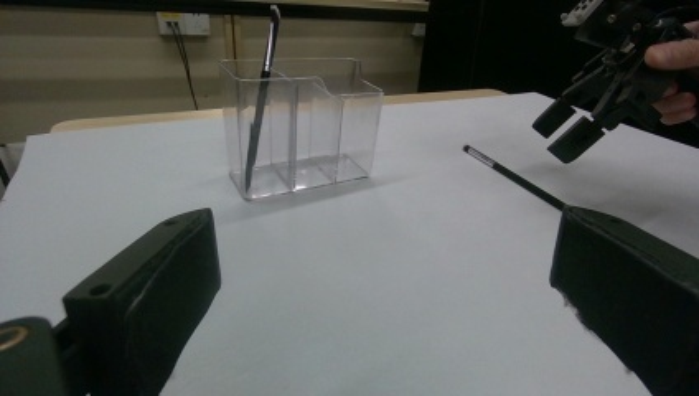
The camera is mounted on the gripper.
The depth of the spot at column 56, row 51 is 1134 millimeters.
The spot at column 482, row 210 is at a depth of 325 millimeters.
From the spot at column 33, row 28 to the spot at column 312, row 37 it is 955 millimeters.
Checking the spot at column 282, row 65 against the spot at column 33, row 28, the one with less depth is the spot at column 282, row 65.
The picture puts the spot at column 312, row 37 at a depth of 1574 millimeters.
